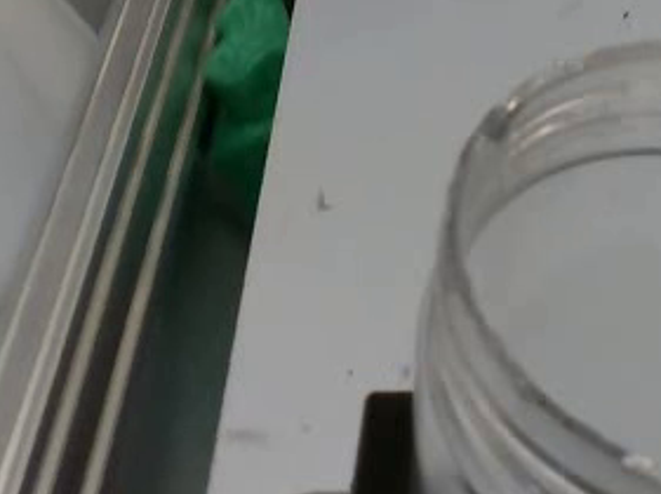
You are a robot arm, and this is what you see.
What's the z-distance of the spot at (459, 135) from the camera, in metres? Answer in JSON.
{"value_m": 0.620}
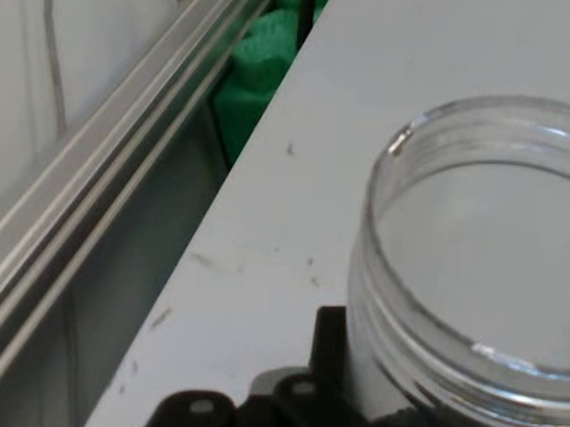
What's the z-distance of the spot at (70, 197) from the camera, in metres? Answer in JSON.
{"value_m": 0.672}
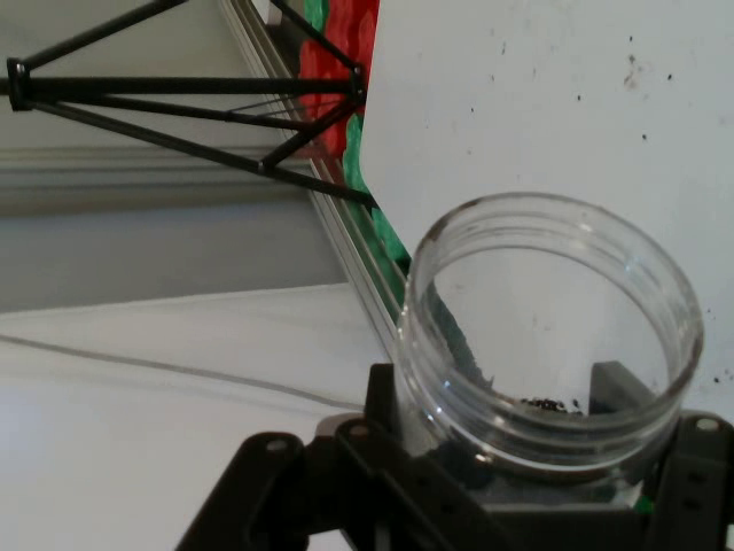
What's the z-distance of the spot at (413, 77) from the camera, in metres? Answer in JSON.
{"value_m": 0.691}
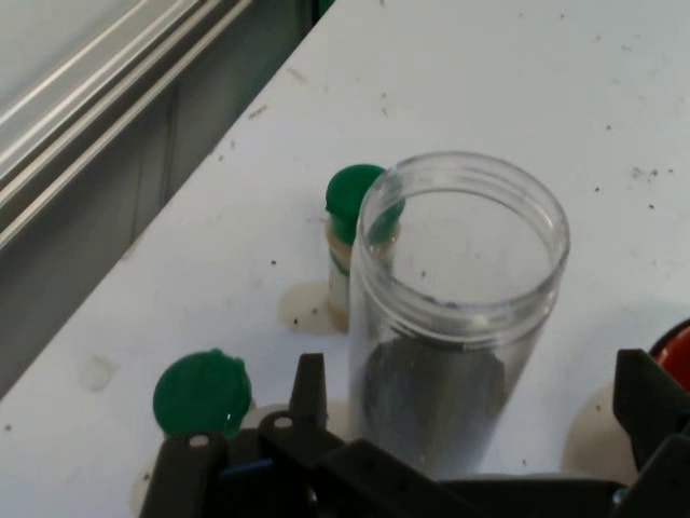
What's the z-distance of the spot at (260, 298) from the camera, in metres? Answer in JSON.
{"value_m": 0.394}
